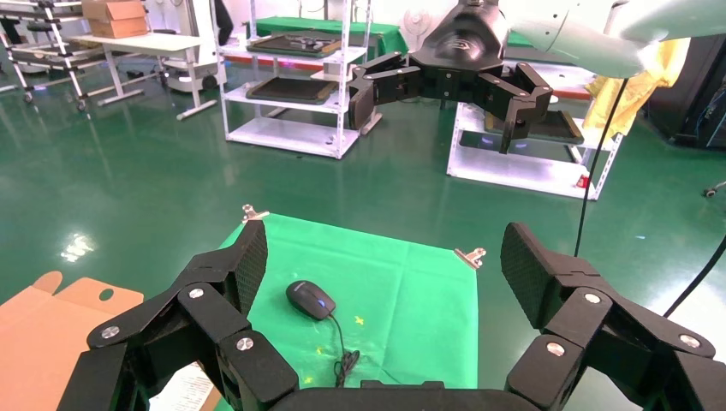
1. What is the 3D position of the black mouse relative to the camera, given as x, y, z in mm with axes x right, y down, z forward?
(-107, 173, 722)
